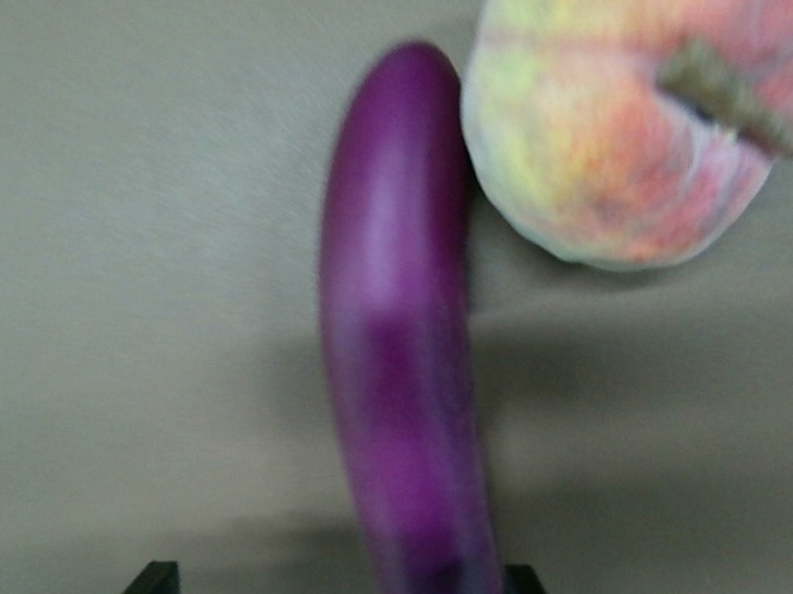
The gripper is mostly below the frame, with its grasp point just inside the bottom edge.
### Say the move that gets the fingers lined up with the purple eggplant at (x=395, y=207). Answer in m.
Right: 0.015 metres, then up: 0.102 metres

